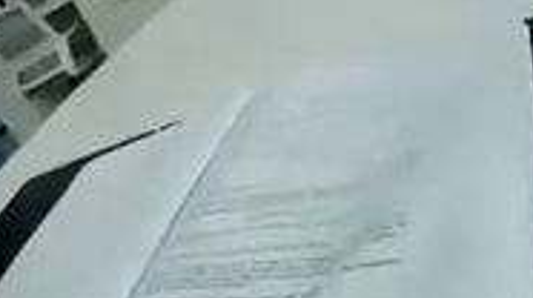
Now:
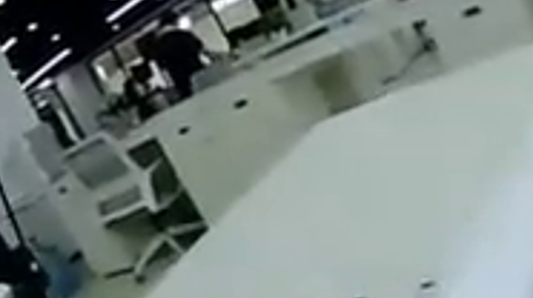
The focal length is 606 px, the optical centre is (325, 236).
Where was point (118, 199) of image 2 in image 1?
[37, 66]
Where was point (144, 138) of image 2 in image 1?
[61, 3]
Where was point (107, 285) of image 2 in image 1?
hidden
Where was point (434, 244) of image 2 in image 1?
[284, 59]
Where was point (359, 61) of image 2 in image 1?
out of view
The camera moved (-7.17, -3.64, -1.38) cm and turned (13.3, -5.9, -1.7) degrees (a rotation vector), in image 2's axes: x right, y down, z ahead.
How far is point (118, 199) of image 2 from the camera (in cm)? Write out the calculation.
In image 1: (37, 66)
Lens distortion: too large to triangulate
Depth ≈ 325.7 cm
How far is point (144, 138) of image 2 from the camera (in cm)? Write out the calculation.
In image 1: (61, 3)
Lens distortion: too large to triangulate
Depth ≈ 316.0 cm
